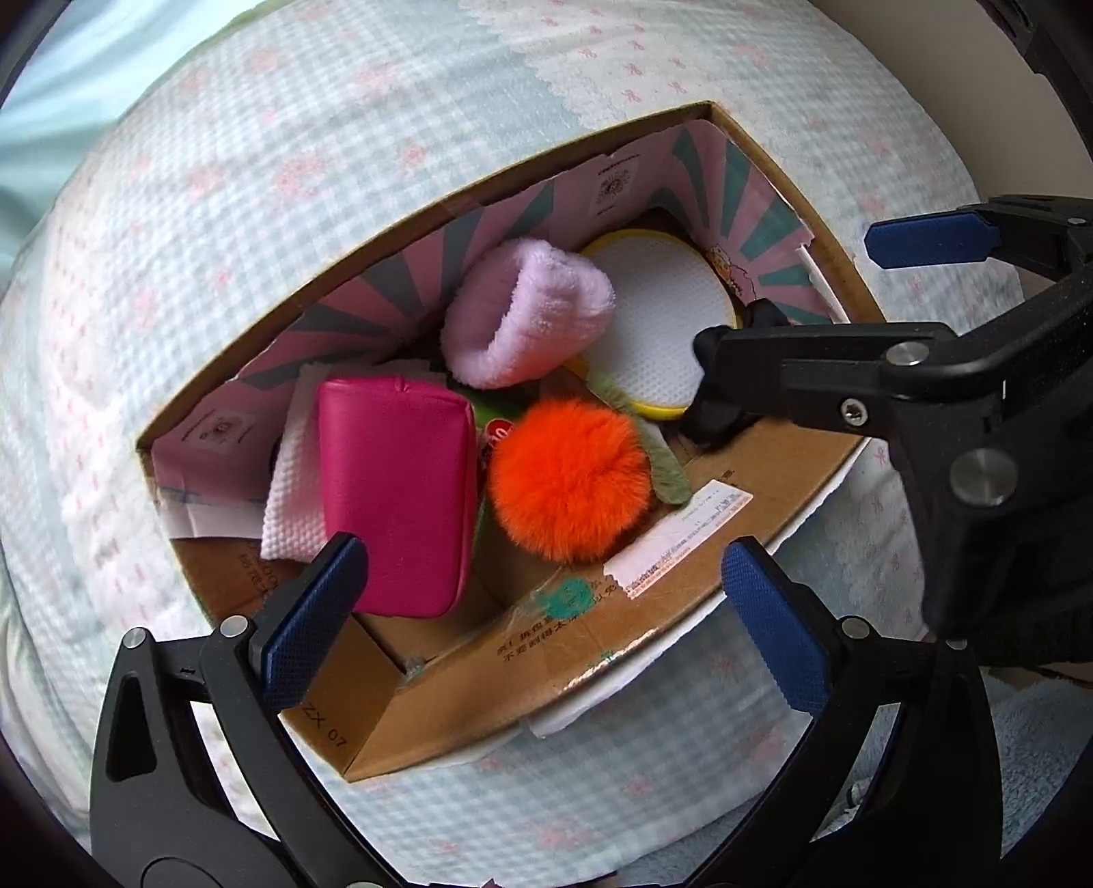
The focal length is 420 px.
the fluffy orange pom-pom width (real) (centimetres) ... 6.6
depth to the cardboard box (centimetres) ... 17.4
distance camera to the fluffy orange pom-pom (centimetres) ... 16.8
